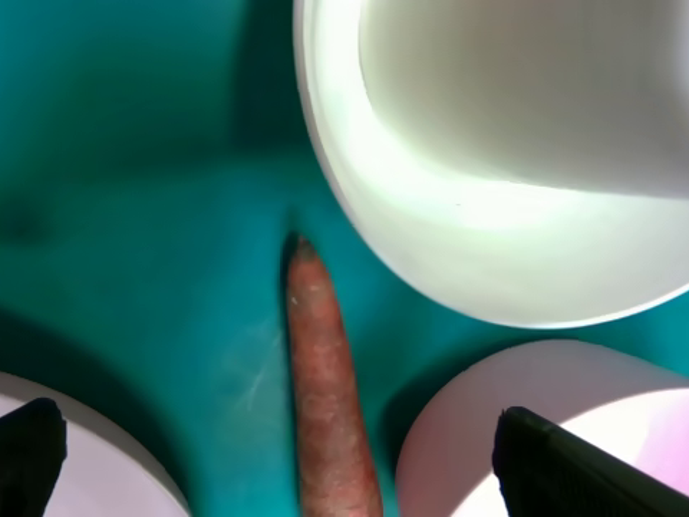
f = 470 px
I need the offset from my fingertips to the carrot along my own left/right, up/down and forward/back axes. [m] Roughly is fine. right by 0.02, then down by 0.05, then forward by 0.03
